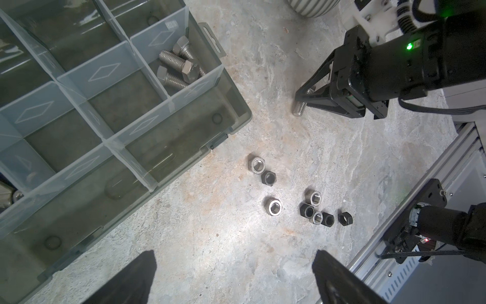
Which would a vertical shutter slit moving right-to-left across the frame expose first, the black nut at x=345, y=217 or the silver nut at x=257, y=163?
the black nut
If the gripper drifted off the silver nut at x=257, y=163 and ended up over the black nut at x=345, y=217, which way did it drift, right or left?
right
